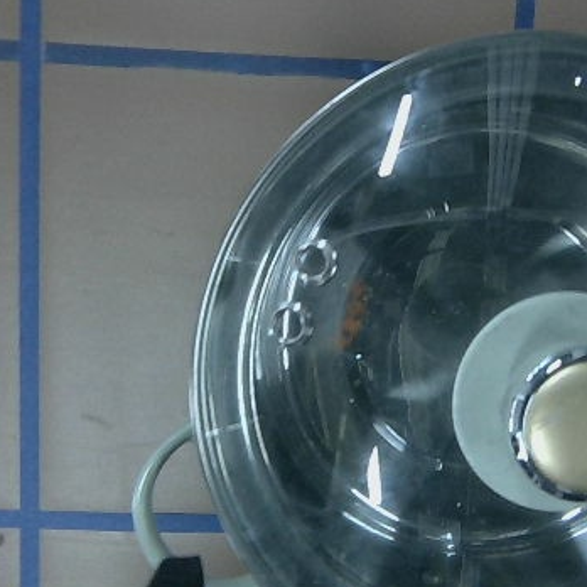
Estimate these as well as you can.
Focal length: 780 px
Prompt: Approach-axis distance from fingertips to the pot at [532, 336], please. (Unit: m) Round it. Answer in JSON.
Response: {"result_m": 0.08}

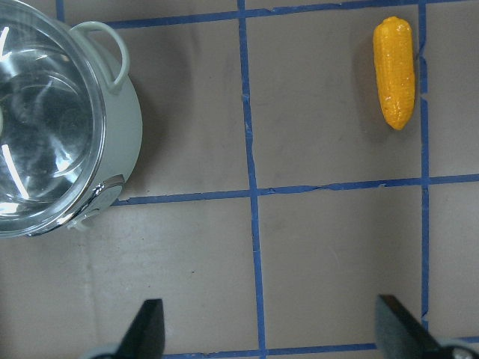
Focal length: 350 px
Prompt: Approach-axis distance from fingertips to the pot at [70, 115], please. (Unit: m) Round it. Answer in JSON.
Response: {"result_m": 0.29}

